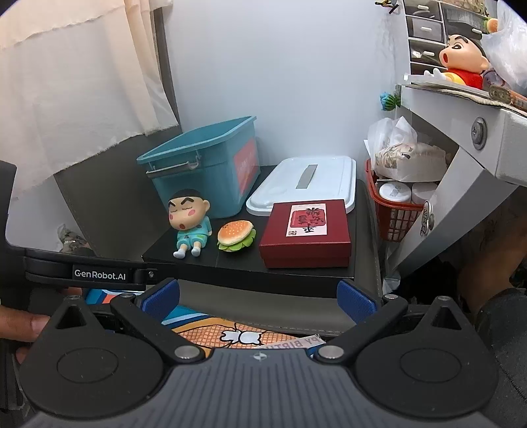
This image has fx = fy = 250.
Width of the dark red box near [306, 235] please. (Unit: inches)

Approx. 4.2 inches

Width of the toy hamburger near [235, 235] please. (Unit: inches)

Approx. 2.2 inches

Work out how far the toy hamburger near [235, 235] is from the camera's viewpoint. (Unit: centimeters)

Approx. 34.6 centimeters

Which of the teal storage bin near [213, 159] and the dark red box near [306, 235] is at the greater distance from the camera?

The teal storage bin

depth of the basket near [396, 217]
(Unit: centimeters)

Approx. 33.1 centimeters

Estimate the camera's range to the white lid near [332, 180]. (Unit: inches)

Approx. 18.3 inches

